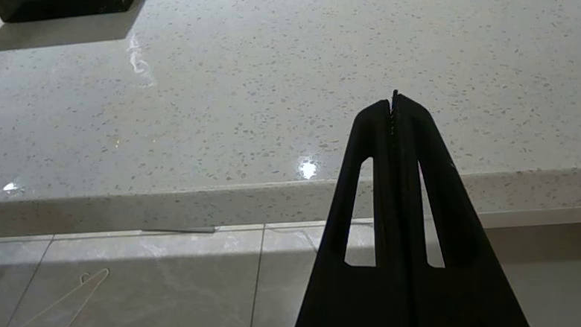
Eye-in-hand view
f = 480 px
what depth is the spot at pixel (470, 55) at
approx. 37.6 centimeters
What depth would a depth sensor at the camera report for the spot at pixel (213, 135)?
approx. 35.1 centimeters
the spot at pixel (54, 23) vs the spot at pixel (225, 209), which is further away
the spot at pixel (54, 23)
